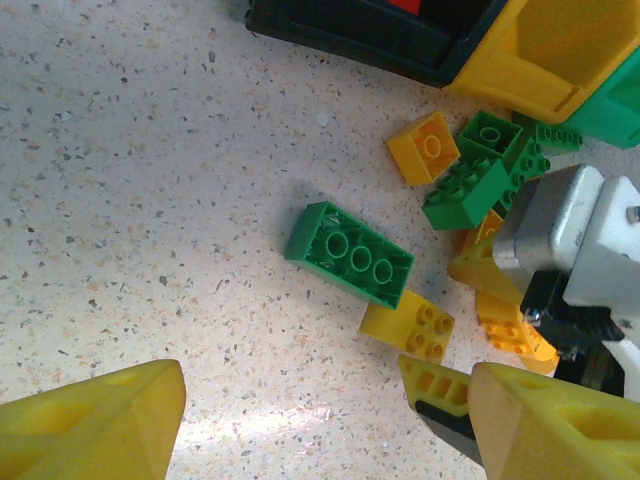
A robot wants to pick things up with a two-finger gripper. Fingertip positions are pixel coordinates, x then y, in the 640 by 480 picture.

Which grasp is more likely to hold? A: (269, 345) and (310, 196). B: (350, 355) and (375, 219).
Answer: B

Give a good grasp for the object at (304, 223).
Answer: [[343, 321], [404, 245]]

